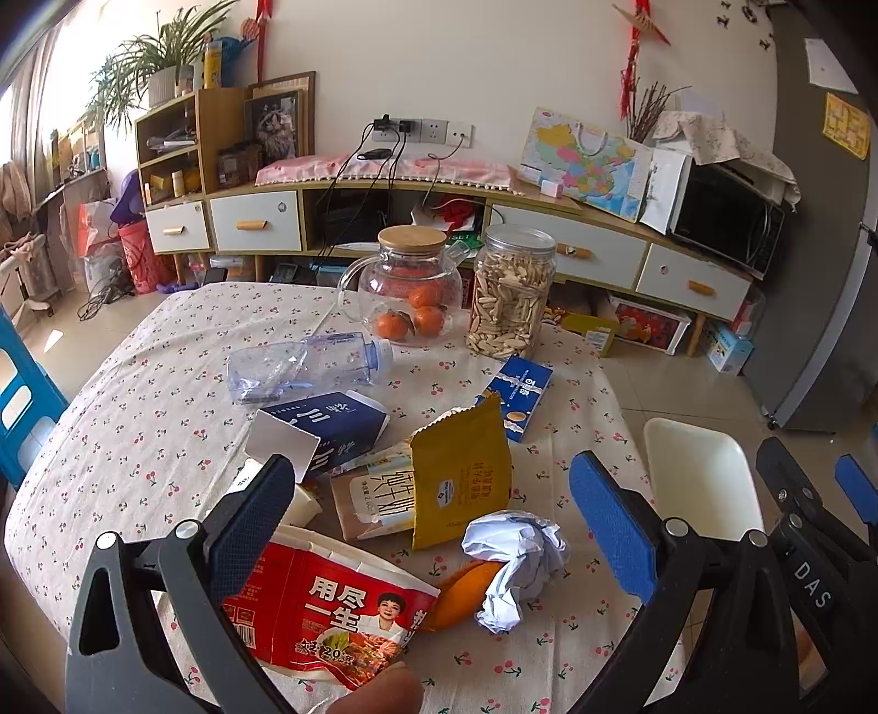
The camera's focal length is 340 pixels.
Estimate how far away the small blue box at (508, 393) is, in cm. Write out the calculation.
Physical size ≈ 5.5 cm
Edges: (489, 384), (535, 406)
Apparent size = sqrt((535 - 489)^2 + (406 - 384)^2) = 51 px
Depth = focal length * physical size / apparent size = 340 * 5.5 / 51 = 36.7 cm
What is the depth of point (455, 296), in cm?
42.5
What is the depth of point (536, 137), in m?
0.886
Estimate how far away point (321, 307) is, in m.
0.478
